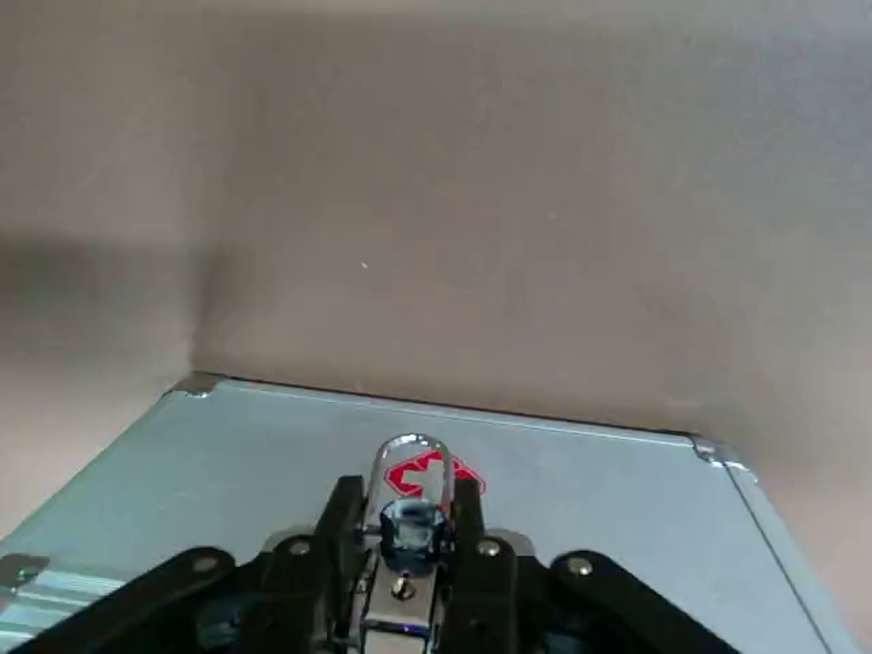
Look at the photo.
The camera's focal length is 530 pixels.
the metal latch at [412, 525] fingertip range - 2.4 centimetres
